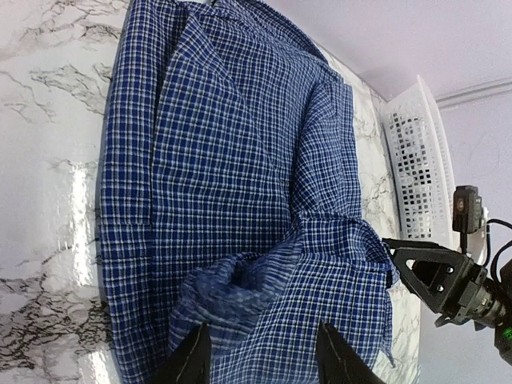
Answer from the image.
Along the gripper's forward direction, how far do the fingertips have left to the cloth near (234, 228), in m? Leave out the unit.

0.094

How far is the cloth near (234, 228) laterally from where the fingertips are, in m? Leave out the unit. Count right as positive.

-0.020

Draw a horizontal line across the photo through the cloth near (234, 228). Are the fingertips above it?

no

